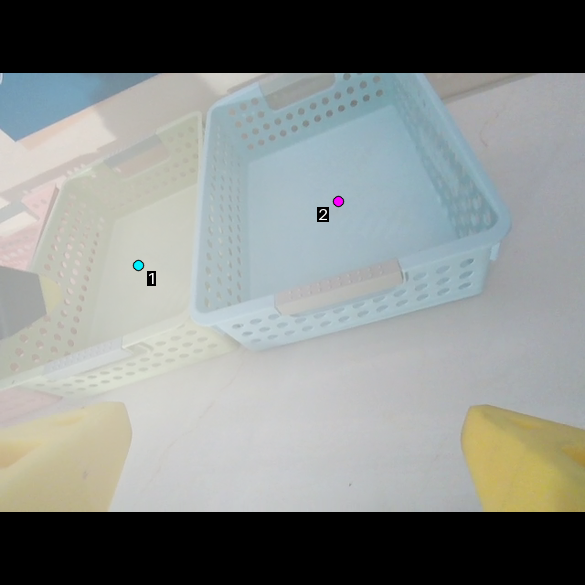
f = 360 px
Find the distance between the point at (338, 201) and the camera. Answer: 36.4 cm
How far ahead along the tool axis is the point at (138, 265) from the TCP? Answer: 33.8 cm
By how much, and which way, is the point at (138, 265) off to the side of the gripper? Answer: left: 19.2 cm
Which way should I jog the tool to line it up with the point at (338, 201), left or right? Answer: right
